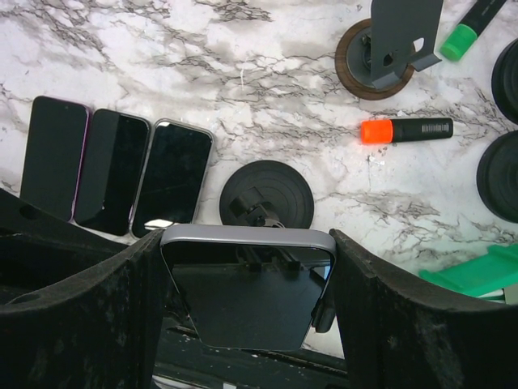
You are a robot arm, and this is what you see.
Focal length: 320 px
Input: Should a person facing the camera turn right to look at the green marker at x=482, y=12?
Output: No.
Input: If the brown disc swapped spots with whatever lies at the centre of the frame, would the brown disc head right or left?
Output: Left.
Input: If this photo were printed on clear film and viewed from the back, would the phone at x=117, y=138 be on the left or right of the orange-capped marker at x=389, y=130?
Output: Right.
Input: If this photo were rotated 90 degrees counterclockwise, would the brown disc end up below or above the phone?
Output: Above.
